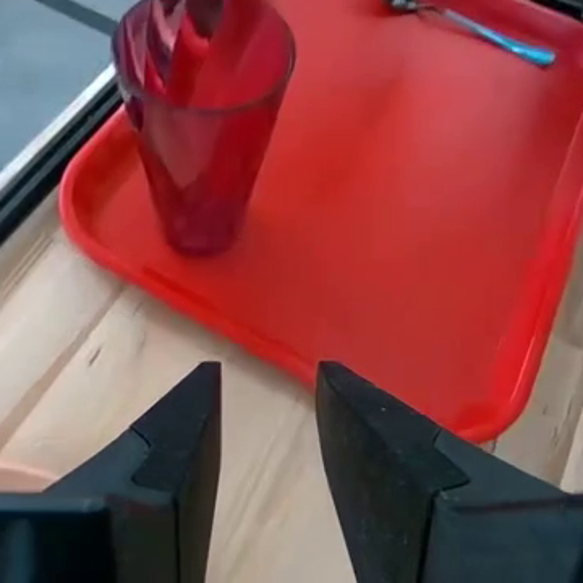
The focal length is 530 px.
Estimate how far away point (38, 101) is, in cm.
153.9
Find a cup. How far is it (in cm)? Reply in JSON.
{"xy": [203, 115], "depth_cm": 24.5}
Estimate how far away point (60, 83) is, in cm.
157.4
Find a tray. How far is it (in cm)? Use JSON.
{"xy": [394, 268], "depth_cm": 39.2}
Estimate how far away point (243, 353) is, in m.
0.355
